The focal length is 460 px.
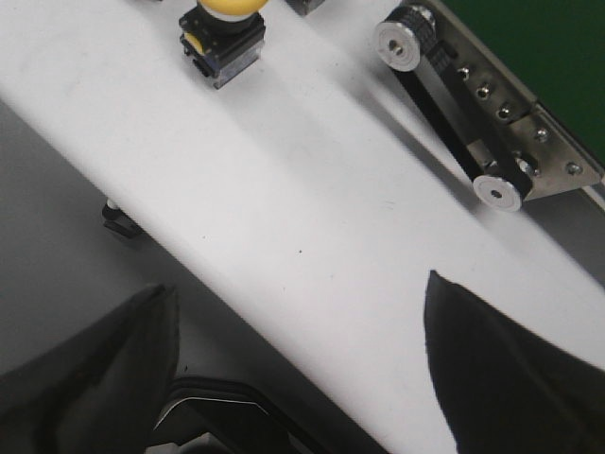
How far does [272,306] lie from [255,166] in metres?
0.079

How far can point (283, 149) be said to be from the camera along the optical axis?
0.272m

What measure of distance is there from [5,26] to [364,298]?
0.800ft

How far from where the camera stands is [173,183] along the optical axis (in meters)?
0.254

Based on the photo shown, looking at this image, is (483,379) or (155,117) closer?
(483,379)

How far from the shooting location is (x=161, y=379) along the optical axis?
0.333 ft

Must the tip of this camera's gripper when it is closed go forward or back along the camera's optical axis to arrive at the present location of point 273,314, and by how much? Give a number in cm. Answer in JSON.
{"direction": "forward", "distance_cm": 13.8}

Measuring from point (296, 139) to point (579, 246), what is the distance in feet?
0.633

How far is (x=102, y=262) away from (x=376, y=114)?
777 millimetres

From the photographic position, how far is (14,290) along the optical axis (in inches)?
34.64

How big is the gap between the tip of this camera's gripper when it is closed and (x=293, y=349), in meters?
0.145

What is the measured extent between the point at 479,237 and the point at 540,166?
5.7 centimetres

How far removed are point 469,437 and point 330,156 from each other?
19.9 centimetres

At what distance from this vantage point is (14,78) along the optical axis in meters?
0.246

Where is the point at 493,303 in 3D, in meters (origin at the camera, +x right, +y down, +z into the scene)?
(0.115, 0.058, 0.284)

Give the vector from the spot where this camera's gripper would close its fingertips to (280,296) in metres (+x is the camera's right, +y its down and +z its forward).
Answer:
(-0.012, 0.016, 0.139)

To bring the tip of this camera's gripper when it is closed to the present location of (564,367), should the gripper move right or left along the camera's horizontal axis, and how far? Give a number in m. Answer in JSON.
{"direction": "right", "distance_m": 0.042}

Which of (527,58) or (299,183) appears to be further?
(299,183)

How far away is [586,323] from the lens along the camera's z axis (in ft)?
0.966

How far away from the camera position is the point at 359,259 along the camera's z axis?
27.0 cm

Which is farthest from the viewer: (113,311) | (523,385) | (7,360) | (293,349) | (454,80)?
(7,360)

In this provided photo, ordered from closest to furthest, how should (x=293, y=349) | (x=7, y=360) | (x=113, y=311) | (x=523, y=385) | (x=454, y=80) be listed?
(x=523, y=385) < (x=113, y=311) < (x=454, y=80) < (x=293, y=349) < (x=7, y=360)

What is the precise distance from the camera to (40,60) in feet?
0.821

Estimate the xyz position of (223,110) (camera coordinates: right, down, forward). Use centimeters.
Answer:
(-4.6, -5.6, 26.8)

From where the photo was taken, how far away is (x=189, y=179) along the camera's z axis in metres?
0.256

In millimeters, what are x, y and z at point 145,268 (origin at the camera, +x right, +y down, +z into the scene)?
(-312, 119, 923)
